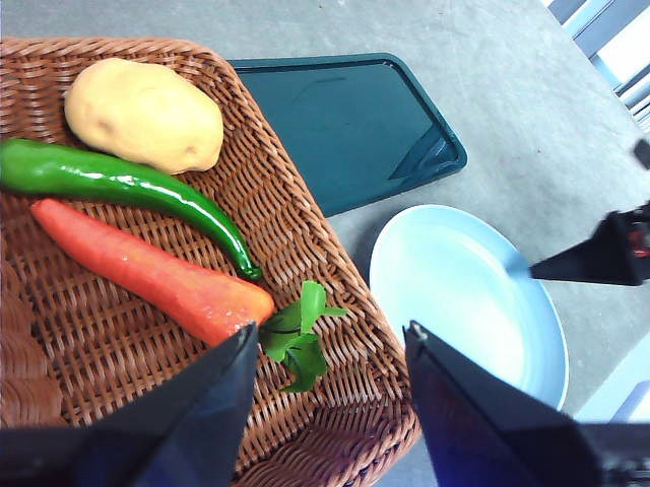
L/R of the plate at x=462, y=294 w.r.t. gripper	right
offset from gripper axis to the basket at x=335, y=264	right: 2mm, down: 38mm
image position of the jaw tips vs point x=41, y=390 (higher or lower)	higher
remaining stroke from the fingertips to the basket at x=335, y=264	143mm
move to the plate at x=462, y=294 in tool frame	right: 113mm, down: 111mm, forward: 247mm
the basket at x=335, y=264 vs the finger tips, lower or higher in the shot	higher
